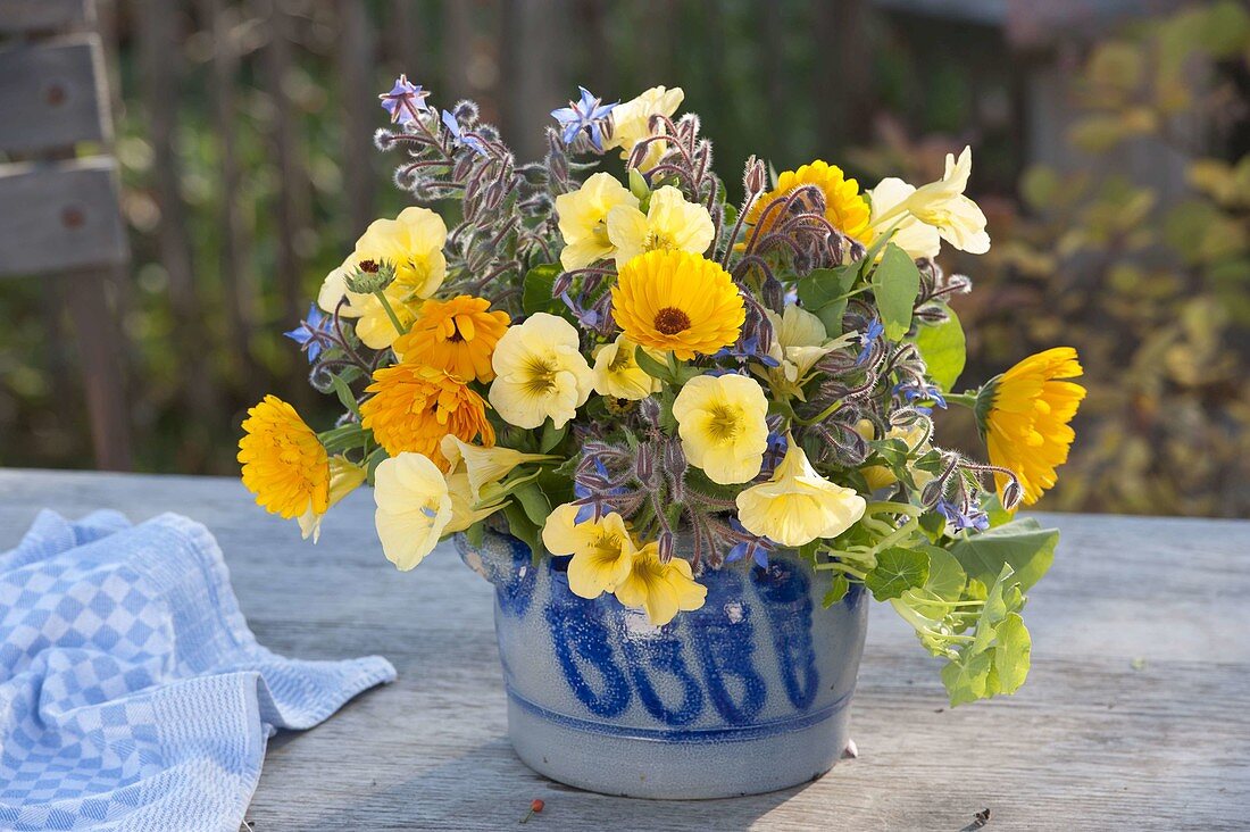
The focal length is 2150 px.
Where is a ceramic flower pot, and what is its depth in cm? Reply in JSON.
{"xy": [674, 679], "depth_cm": 90.3}
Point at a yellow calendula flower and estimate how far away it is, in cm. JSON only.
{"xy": [1032, 418], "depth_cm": 87.6}
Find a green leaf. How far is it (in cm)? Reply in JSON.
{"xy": [1009, 550], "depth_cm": 94.0}
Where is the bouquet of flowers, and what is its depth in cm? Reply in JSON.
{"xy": [676, 376], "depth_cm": 83.7}
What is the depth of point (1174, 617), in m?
1.15
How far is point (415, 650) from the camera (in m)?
1.12
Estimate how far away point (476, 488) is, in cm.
85.8
